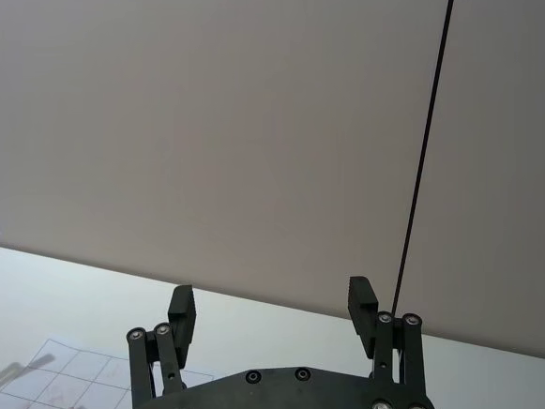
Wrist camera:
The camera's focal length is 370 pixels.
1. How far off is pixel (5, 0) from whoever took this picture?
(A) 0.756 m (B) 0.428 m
(B)
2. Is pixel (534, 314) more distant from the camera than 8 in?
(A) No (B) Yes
(B)
